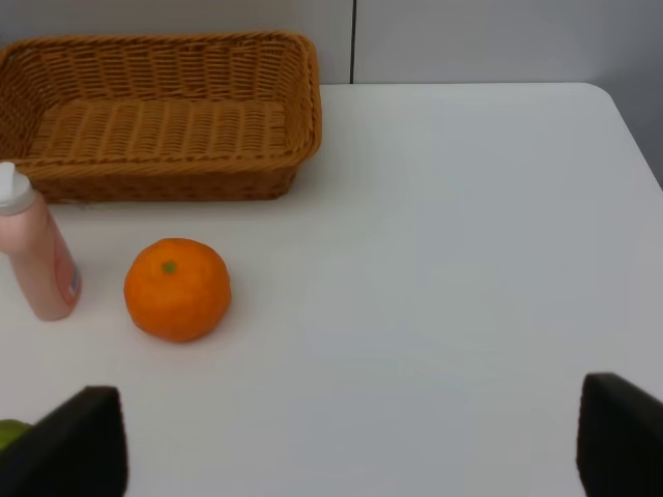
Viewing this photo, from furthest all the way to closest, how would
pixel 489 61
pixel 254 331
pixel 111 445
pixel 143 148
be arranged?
pixel 489 61, pixel 143 148, pixel 254 331, pixel 111 445

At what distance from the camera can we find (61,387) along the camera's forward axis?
0.422m

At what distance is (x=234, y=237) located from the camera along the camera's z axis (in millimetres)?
519

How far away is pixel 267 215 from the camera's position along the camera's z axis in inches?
21.12

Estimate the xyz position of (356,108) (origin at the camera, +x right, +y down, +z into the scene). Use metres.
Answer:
(0.028, -0.151, 0.649)

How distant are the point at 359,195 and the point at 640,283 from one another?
23.6cm

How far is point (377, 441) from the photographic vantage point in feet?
1.295

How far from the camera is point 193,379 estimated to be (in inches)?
16.76

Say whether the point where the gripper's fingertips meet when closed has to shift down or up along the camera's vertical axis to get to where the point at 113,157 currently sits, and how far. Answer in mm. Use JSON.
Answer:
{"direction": "up", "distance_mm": 103}

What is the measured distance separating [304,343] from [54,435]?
0.352 metres

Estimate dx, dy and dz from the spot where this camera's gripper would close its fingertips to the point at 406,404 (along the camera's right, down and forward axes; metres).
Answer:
(0.046, 0.069, 0.293)

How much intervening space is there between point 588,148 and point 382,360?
1.051 ft

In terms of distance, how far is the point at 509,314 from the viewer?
0.464 metres

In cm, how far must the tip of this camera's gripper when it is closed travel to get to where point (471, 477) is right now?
29.2

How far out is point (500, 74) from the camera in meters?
0.669

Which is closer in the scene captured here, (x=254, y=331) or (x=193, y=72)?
(x=254, y=331)

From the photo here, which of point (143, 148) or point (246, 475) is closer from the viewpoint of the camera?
point (246, 475)

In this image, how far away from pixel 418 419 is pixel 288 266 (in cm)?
16.1

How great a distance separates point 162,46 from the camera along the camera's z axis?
0.600 metres

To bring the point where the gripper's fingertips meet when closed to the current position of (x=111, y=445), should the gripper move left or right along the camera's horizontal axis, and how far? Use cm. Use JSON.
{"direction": "left", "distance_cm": 4.4}

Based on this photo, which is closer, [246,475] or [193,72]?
[246,475]

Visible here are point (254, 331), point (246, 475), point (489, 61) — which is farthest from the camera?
point (489, 61)

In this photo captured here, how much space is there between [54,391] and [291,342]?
0.161 m

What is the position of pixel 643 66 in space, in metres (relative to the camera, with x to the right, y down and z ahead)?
(0.331, -0.197, 0.665)

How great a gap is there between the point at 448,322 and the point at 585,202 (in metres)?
0.189

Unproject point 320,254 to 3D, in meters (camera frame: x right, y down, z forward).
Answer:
(-0.008, 0.001, 0.506)

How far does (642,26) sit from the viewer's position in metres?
0.627
